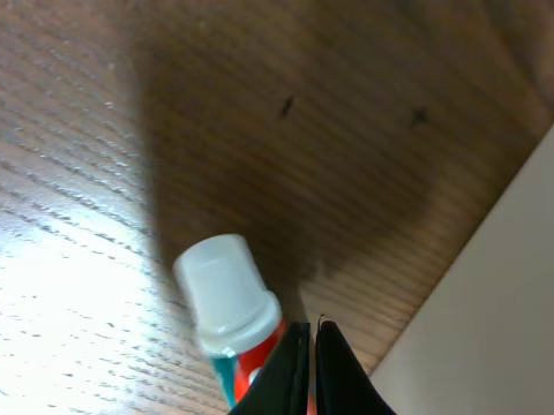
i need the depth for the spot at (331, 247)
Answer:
Roughly 11.0 cm
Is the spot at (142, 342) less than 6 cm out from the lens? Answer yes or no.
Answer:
No
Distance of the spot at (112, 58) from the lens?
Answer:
Roughly 8.6 cm
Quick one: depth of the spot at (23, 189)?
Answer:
Roughly 9.1 cm
